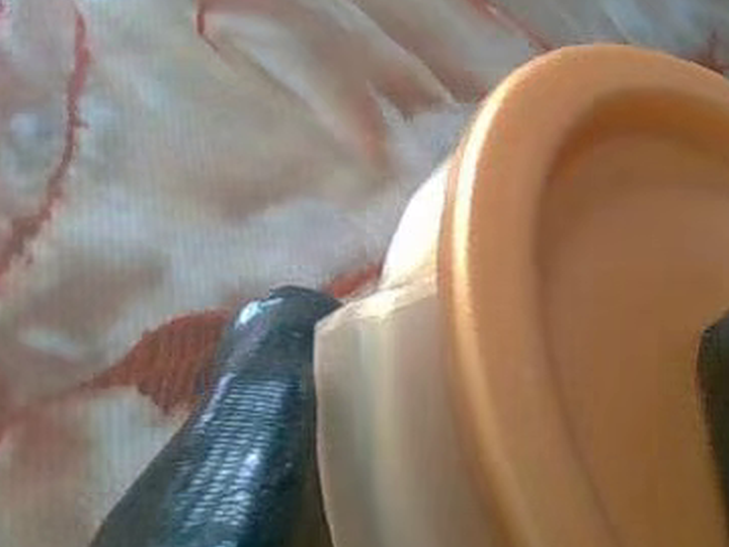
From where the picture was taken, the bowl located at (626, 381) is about 0.095 meters away.
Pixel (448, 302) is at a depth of 0.074 meters.
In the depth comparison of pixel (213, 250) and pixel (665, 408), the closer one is pixel (665, 408).
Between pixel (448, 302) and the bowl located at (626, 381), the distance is 0.033 meters.
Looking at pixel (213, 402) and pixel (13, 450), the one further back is pixel (13, 450).
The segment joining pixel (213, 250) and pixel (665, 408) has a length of 0.078 meters.
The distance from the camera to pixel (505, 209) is 0.086 meters.
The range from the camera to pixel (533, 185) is 0.092 meters.
